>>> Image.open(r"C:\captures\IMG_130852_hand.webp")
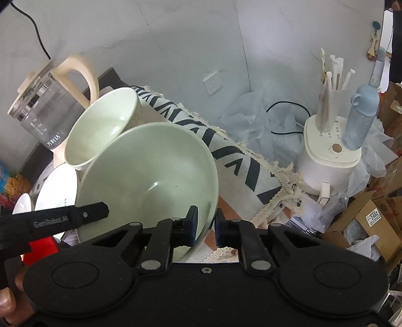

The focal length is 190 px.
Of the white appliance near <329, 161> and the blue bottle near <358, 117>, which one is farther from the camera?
the white appliance

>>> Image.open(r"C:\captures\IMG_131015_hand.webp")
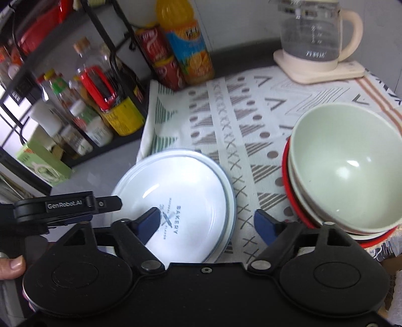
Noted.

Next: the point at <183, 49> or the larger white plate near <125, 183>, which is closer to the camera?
the larger white plate near <125, 183>

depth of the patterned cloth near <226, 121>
about 33.5 centimetres

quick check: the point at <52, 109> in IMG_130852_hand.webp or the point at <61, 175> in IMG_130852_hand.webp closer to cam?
the point at <52, 109> in IMG_130852_hand.webp

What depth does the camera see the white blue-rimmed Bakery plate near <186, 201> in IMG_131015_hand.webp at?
about 26.0 centimetres

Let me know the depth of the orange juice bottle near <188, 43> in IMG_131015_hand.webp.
about 33.4 centimetres

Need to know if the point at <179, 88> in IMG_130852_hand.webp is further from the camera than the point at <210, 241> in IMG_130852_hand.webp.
yep

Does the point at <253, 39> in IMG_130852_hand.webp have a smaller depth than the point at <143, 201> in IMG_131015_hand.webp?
nope

